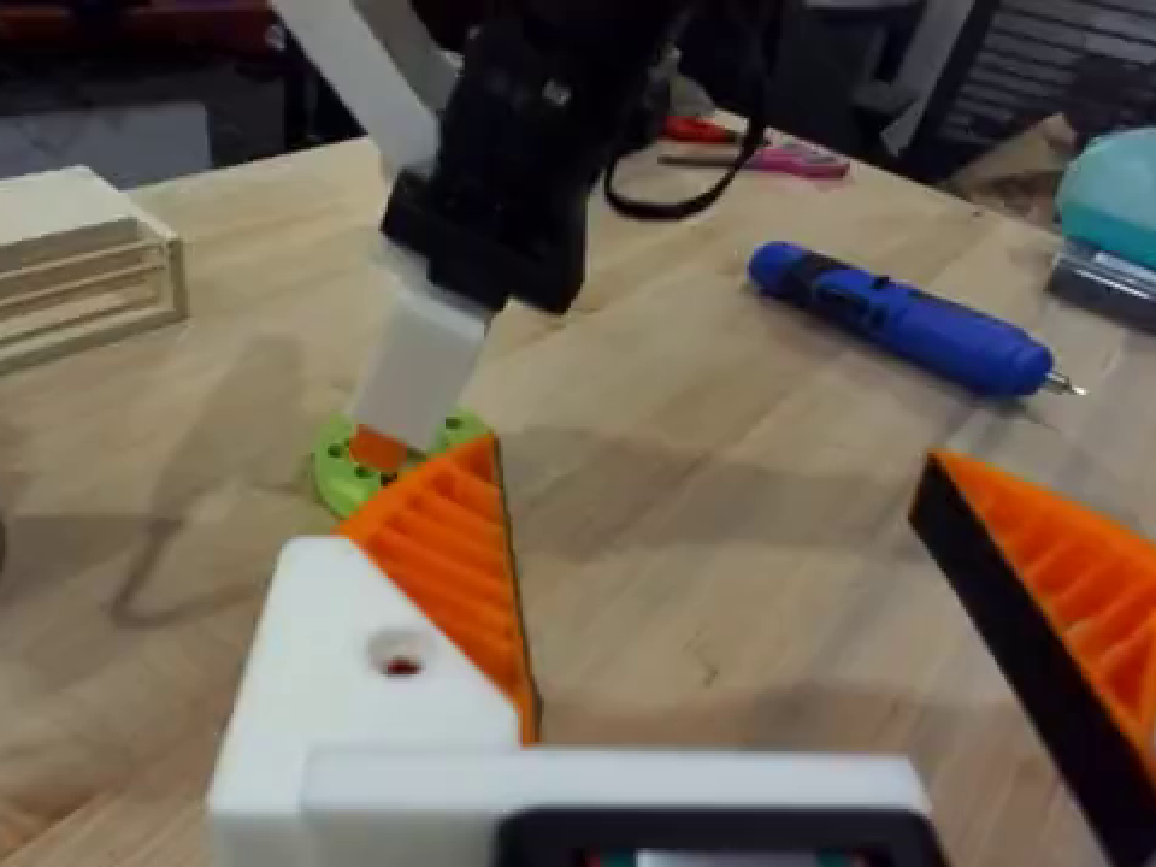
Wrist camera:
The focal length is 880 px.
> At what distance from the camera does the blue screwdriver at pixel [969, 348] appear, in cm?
The estimated depth of the blue screwdriver at pixel [969, 348] from the camera is 55.6 centimetres.
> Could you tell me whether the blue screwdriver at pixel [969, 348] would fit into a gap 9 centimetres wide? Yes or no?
Yes
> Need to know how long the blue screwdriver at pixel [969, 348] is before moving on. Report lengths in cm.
The longest measurement of the blue screwdriver at pixel [969, 348] is around 22.9 centimetres.
